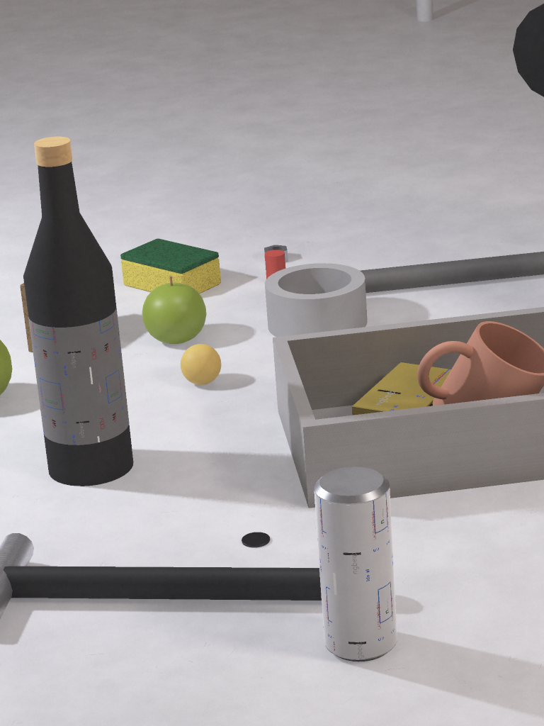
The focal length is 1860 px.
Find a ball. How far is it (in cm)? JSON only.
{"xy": [200, 364], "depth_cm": 179.2}
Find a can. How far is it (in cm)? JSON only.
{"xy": [356, 563], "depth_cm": 130.4}
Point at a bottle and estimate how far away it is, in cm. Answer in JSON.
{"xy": [75, 334], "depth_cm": 157.5}
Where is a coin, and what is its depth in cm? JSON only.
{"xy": [256, 539], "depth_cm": 151.5}
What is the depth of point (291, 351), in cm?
171.2
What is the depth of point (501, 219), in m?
2.202
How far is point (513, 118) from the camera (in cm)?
258.7
